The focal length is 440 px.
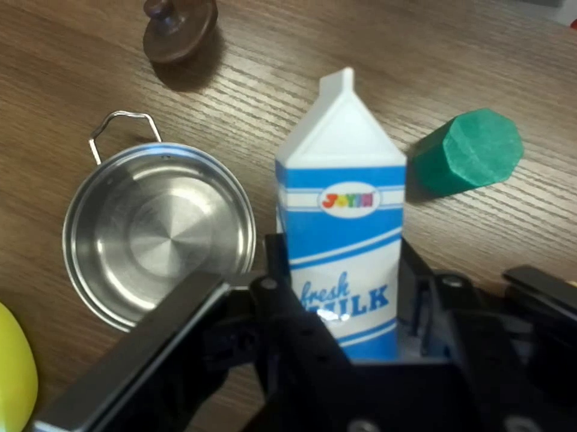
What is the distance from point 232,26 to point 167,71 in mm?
48

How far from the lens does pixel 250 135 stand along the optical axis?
0.264 m

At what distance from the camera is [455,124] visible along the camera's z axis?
0.228m

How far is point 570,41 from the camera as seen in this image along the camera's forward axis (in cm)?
27.7

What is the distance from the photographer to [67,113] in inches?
10.23

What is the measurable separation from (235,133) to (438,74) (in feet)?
0.416

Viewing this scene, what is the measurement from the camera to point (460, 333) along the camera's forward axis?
0.326 ft

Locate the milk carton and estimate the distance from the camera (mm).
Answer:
[347, 240], 151 mm

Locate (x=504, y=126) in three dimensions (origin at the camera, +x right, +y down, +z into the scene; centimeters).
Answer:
(10.7, -4.5, 22.8)

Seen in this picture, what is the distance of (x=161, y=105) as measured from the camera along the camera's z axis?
0.263 m

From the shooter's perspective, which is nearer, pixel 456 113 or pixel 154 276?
pixel 154 276

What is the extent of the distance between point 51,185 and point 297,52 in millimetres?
169

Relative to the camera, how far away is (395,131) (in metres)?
0.268

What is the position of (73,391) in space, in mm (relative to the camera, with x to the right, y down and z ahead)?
(-42, 34, 84)

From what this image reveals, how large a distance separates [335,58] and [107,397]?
9.34 inches

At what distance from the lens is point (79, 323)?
0.250m

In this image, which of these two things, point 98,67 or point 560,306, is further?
point 98,67

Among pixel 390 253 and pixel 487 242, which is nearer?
pixel 390 253
